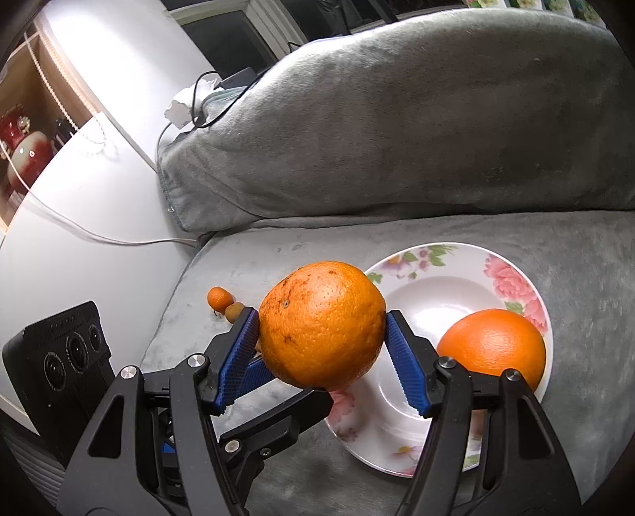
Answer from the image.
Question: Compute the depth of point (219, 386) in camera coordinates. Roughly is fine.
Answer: Roughly 7 centimeters.

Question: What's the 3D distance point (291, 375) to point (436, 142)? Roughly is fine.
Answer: Just about 20 centimeters.

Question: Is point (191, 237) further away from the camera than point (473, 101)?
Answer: Yes.

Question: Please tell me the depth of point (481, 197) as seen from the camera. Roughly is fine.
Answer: That's 20 centimeters.

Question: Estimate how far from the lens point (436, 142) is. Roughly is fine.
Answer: 18 centimeters or so.

